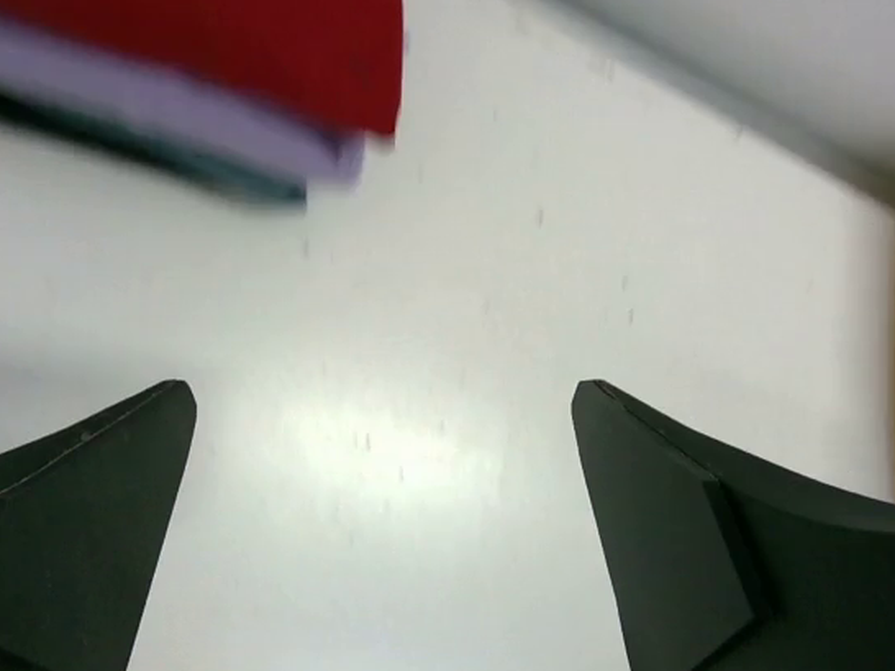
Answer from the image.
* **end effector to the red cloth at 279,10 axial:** 0.229 meters
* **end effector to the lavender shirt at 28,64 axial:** 0.180 meters
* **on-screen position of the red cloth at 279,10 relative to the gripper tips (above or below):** above
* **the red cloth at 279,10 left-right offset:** 0.054 meters to the left
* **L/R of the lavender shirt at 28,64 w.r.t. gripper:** left
